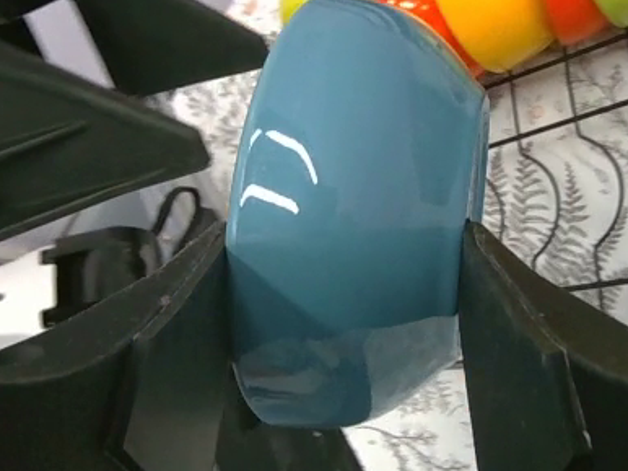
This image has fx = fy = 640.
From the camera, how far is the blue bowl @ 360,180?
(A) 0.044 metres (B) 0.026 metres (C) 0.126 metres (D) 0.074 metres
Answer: C
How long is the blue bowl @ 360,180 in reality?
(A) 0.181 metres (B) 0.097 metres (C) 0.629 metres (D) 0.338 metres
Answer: B
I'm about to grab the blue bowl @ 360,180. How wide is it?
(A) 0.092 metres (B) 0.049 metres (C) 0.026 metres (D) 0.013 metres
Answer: B
